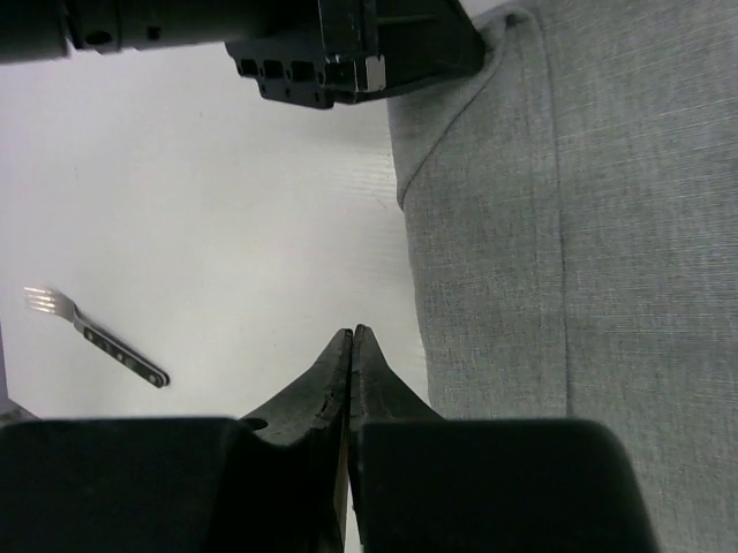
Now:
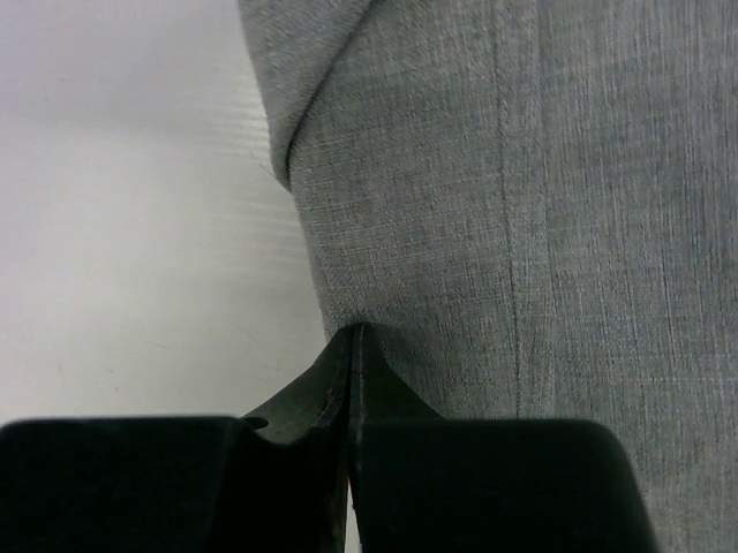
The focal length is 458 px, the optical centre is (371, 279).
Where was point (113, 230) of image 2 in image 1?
[286, 242]
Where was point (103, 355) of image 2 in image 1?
[270, 323]
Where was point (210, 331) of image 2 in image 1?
[339, 307]
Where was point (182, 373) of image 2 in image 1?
[319, 336]
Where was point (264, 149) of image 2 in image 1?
[381, 192]
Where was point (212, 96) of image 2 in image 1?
[352, 161]
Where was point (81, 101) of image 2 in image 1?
[277, 165]
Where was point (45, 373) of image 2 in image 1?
[232, 335]
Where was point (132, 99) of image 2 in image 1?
[306, 163]
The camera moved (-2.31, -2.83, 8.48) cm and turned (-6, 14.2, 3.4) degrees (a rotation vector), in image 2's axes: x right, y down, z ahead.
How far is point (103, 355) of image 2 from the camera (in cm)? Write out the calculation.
Same point in image 1: (270, 323)
Lens distortion: small
Corrected for the turn = (270, 323) rotated by (6, -14.2, -3.4) degrees = (144, 286)
Parallax in y = 286 − 355 = -69 px
Pixels from centre = 286 − 279 = 7 px
Depth = (focal length × move down − pixels from centre × move ahead) ÷ parallax = (458 × (-2.83) − 7 × 8.48) ÷ (-69) = (-1296.14 − 59.36) ÷ (-69) = -1355.5 ÷ (-69) = 19.6 cm
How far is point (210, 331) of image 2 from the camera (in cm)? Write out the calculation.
Same point in image 1: (339, 307)
Lens distortion: small
Corrected for the turn = (339, 307) rotated by (6, -14.2, -3.4) degrees = (221, 264)
Parallax in y = 264 − 331 = -67 px
Pixels from centre = 264 − 279 = -15 px
Depth = (focal length × move down − pixels from centre × move ahead) ÷ parallax = (458 × (-2.83) − (-15) × 8.48) ÷ (-67) = (-1296.14 − (-127.2)) ÷ (-67) = -1168.94 ÷ (-67) = 17.4 cm
